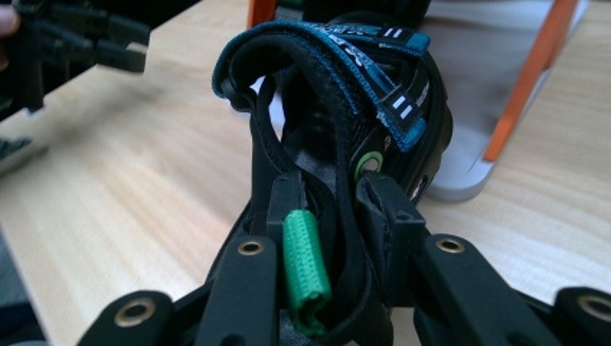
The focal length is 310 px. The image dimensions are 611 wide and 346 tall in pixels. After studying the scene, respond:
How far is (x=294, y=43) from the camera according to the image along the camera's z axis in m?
0.12

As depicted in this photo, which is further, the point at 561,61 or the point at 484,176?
the point at 561,61

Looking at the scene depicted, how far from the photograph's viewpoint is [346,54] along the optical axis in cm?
10.9

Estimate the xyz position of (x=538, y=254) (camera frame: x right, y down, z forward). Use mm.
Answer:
(123, 43, 163)

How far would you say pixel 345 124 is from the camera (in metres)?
0.10

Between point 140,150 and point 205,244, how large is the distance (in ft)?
0.48

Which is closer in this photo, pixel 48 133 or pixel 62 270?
pixel 62 270

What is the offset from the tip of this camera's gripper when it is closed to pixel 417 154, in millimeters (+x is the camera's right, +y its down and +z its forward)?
(34, -13, 7)

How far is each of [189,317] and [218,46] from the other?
0.42 meters

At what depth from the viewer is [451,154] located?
0.20 metres

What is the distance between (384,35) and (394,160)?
0.06 metres

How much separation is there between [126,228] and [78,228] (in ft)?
0.16

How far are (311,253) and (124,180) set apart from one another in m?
0.27

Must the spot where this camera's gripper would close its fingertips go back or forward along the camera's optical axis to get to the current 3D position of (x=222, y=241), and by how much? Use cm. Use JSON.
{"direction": "forward", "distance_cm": 10.2}

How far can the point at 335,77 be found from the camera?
106 mm

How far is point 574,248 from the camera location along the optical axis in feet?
0.53

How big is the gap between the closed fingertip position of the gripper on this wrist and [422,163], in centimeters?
3.9

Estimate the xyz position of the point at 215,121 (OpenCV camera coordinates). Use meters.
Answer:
(-0.088, -0.050, 0.307)

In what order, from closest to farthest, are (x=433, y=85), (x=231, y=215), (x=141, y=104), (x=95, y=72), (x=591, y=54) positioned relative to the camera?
(x=433, y=85)
(x=231, y=215)
(x=591, y=54)
(x=141, y=104)
(x=95, y=72)

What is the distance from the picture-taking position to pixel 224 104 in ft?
1.06

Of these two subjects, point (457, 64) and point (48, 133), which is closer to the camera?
point (457, 64)

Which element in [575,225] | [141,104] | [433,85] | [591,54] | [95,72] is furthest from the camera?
[95,72]

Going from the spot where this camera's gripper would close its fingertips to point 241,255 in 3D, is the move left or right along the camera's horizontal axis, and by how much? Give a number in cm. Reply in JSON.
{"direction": "left", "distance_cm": 2.2}

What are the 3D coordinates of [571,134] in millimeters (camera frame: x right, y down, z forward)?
(176, -25, 205)

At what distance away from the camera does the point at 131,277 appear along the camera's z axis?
0.695 ft

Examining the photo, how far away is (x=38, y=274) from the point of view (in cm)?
23.3

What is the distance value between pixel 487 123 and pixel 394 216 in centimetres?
18.1
